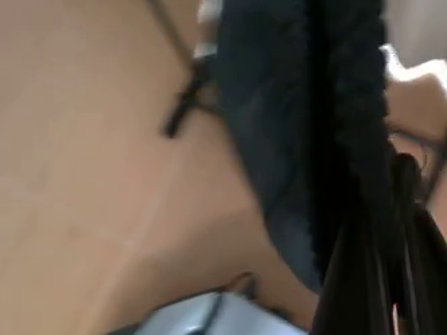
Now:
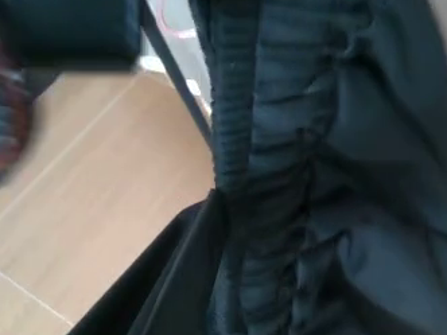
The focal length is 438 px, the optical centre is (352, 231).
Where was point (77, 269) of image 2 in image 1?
[6, 139]
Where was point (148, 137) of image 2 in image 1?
out of view
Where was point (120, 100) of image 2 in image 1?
out of view
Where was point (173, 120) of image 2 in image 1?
out of view
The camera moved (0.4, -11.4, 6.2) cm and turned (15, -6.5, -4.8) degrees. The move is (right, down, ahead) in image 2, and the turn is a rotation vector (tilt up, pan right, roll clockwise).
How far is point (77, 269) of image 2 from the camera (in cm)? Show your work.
Same point in image 1: (6, 139)
Lens distortion: too large to triangulate
Estimated depth ≈ 133.2 cm
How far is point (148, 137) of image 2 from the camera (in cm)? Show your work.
Same point in image 1: out of view, so can't triangulate
Estimated depth ≈ 153.3 cm
